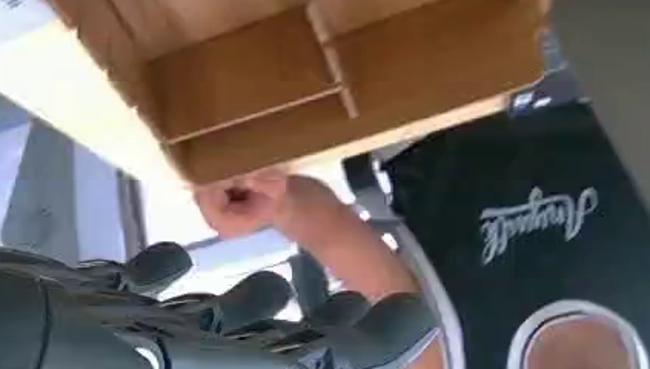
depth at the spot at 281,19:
34 cm
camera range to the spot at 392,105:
34 cm
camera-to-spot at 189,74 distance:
34 cm
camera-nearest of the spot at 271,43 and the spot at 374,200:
the spot at 271,43
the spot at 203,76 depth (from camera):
34 cm
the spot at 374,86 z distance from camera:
35 cm
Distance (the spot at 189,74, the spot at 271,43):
5 cm
